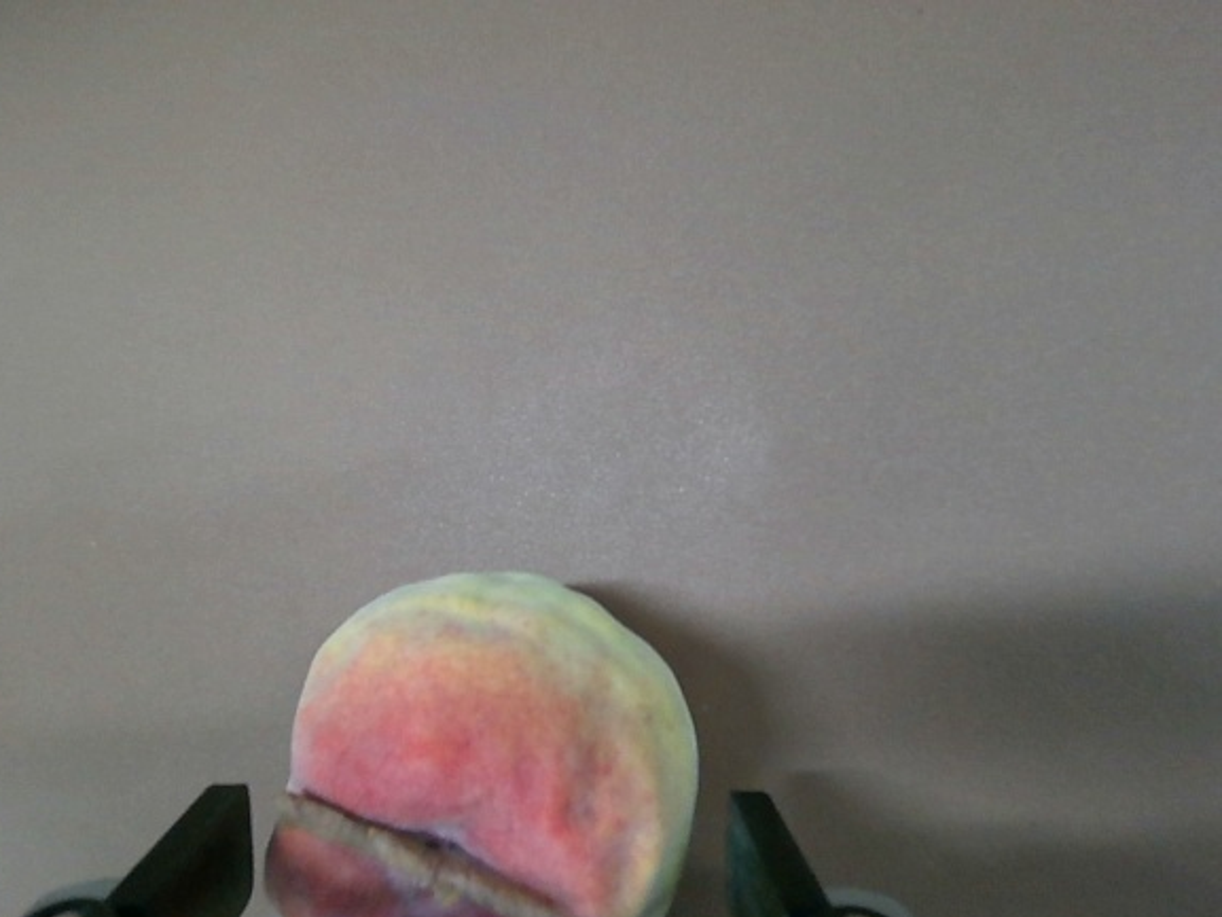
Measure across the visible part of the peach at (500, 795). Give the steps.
True span ~ 7.4 cm
Endpoints: (286, 795), (693, 795)
Span in the image = 693 - 286 = 407 px
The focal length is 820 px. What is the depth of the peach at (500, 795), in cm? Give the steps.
Depth = focal length * true span / span in the image = 820 * 7.4 / 407 = 14.9 cm
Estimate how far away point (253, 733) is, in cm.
22.0
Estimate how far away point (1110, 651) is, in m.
0.156
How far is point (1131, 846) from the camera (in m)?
0.153
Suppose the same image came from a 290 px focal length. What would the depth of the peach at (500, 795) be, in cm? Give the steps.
Depth = focal length * true span / span in the image = 290 * 7.4 / 407 = 5.3 cm
